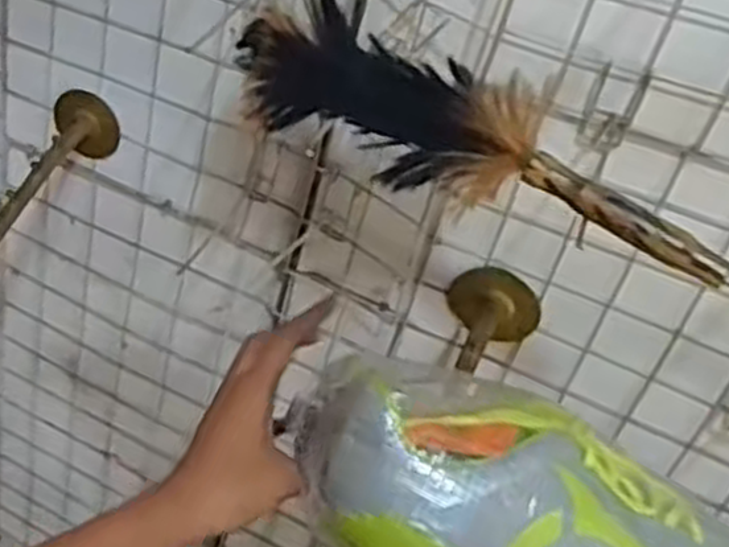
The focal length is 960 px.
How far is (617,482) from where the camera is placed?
53.9 centimetres

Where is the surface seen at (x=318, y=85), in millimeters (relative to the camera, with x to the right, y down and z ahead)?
(-34, -127, 650)

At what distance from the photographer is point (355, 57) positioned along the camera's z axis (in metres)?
0.645

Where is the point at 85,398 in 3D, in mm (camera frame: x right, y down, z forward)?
(-346, 154, 1154)

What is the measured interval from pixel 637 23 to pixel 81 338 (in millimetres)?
686

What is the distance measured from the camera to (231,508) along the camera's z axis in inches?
19.91

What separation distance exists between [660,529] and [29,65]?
0.665m

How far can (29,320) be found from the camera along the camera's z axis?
1.115 metres

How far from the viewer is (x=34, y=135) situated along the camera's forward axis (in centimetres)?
93.8

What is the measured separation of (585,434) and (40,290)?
721 mm

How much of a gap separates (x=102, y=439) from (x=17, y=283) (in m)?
0.229

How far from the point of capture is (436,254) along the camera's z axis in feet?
2.833

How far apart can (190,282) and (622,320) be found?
1.321 feet

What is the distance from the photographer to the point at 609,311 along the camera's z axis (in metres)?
0.843

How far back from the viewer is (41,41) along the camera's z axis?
85.8 centimetres

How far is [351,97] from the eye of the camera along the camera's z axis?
0.652 metres

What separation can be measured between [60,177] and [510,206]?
0.451 meters

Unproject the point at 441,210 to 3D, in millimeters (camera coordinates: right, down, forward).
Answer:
(57, -55, 845)
